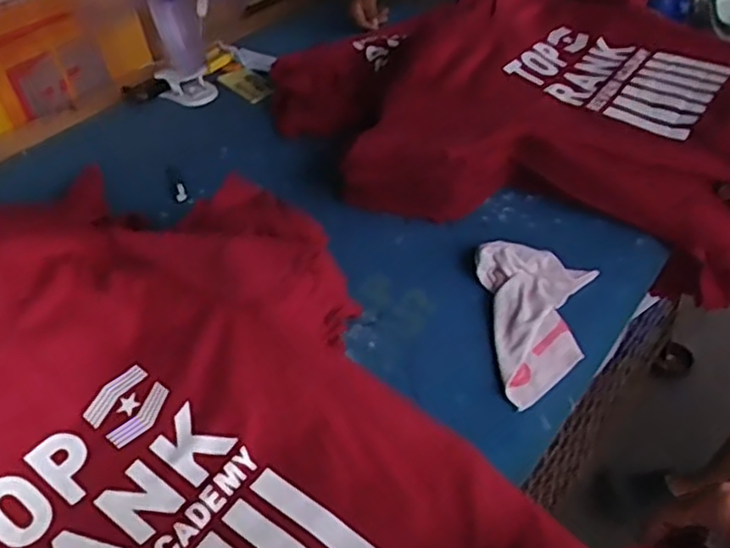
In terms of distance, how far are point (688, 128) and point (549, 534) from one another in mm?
722

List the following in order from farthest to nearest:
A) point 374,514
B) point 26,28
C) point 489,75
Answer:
point 26,28, point 489,75, point 374,514

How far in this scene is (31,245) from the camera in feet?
2.276

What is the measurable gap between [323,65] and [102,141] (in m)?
0.491

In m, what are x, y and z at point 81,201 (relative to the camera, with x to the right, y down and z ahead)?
(-0.461, -0.118, 1.084)

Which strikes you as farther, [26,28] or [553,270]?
[26,28]

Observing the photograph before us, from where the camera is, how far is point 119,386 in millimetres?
648

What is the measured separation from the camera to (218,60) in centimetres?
156.3

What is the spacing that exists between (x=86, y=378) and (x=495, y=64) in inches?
32.51

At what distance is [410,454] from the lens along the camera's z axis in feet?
1.938

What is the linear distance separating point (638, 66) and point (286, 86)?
25.30 inches

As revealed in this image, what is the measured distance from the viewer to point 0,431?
603 mm

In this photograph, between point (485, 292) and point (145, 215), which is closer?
point (485, 292)

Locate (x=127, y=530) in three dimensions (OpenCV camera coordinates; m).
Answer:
(-0.200, 0.216, 0.562)

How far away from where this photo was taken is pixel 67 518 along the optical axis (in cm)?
57.2

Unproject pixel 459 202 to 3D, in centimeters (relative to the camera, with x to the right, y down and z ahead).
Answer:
(14.6, -11.0, 102.4)

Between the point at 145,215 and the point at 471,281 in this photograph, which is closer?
the point at 471,281

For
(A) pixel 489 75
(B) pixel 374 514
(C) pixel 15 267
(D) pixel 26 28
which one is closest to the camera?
(B) pixel 374 514

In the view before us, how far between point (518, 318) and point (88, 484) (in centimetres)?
53.1

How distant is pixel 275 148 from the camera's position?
1285 mm

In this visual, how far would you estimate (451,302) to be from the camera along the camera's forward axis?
3.035ft

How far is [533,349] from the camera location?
844 mm

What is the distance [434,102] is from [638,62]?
0.432 meters
